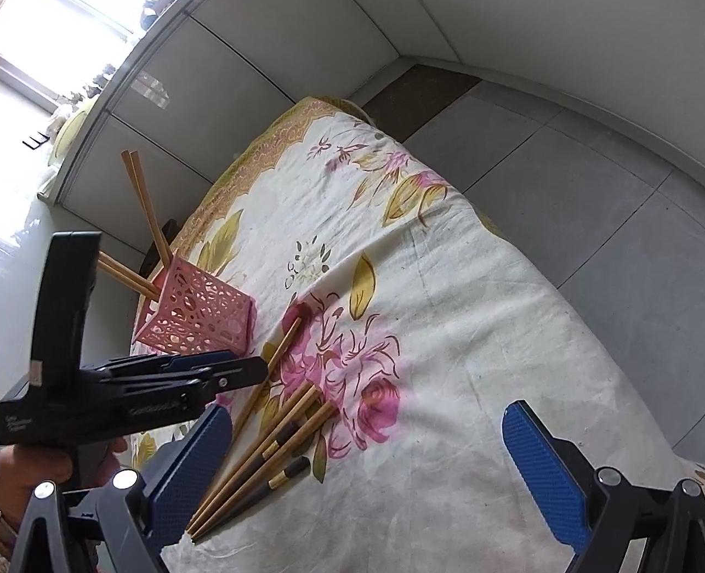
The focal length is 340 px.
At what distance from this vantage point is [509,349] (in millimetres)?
159

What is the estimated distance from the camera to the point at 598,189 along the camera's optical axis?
1.516ft

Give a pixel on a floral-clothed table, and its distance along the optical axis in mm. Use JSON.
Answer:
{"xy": [429, 335], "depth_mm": 196}

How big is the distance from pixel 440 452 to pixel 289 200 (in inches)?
13.50

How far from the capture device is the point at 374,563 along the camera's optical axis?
144mm

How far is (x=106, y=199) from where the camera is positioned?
0.972 meters

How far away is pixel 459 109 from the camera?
0.803 metres

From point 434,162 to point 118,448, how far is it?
2.660ft

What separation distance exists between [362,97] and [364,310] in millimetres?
1130

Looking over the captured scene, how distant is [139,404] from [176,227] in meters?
1.009

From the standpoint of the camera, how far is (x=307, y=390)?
238mm

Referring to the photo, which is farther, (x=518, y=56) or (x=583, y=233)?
(x=518, y=56)

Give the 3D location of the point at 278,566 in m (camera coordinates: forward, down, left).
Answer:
(0.179, 0.202, 0.058)

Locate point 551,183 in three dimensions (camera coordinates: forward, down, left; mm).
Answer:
(534, -201, -369)

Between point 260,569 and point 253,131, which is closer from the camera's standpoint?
point 260,569

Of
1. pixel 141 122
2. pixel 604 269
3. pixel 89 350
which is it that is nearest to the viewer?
pixel 604 269

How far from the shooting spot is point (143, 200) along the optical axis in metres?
0.263

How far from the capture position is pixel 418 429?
0.565ft
